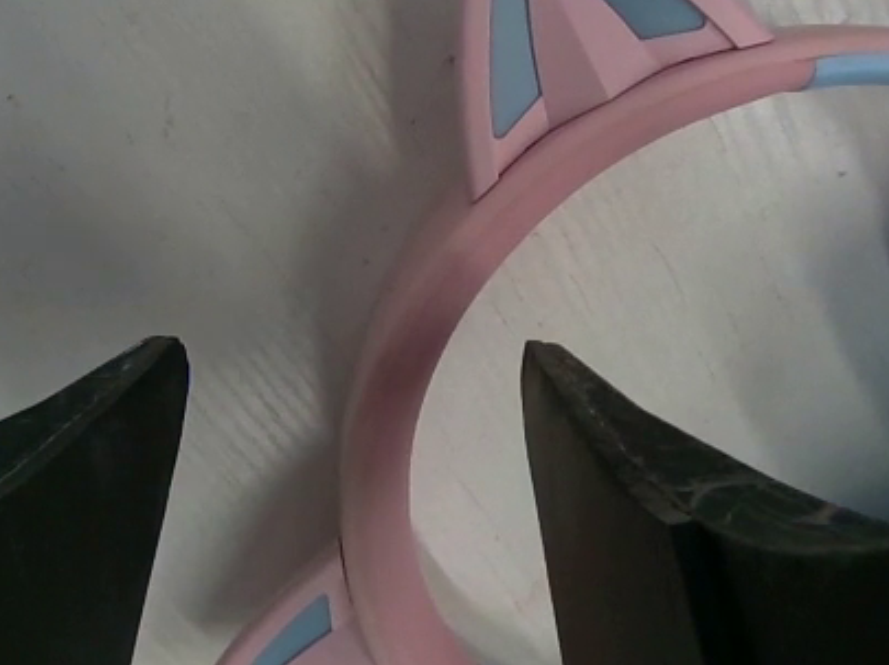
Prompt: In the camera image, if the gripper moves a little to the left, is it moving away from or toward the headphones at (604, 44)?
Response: away from

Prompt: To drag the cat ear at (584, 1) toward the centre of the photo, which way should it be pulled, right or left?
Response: left

